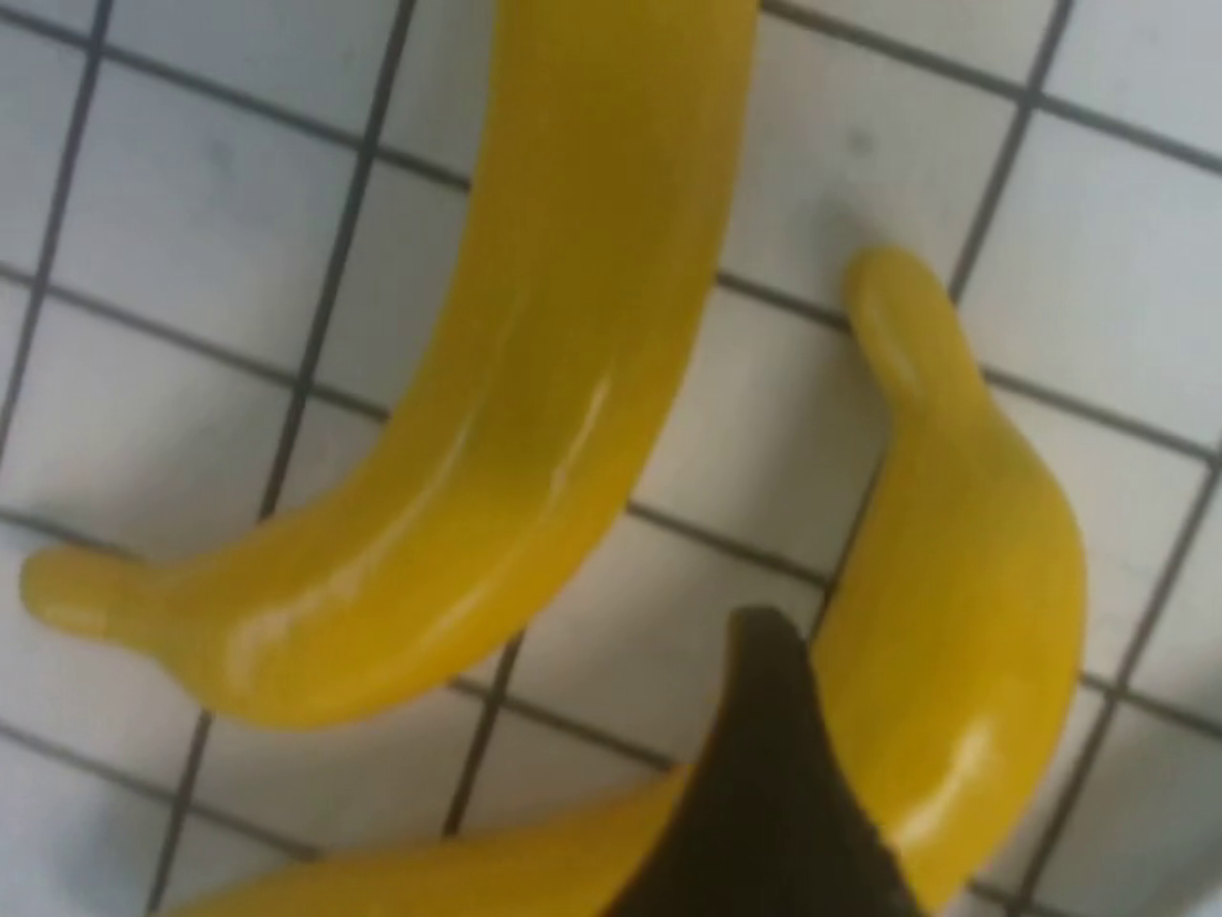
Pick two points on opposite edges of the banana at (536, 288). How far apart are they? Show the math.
Physical size ≈ 13.0 cm
Endpoints: (193, 693), (753, 33)
Size in the image = √((753 - 193)² + (693 - 33)²) = 866 px
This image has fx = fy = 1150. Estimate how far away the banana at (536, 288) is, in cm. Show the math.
Distance = focal length × physical size / size in the image = 1150 × 13.0 / 866 = 17.3 cm
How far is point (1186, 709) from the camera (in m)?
0.189
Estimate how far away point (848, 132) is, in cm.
18.2
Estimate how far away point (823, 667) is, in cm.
16.7
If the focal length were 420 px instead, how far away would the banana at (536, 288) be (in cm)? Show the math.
Distance = focal length × physical size / size in the image = 420 × 13.0 / 866 = 6.3 cm
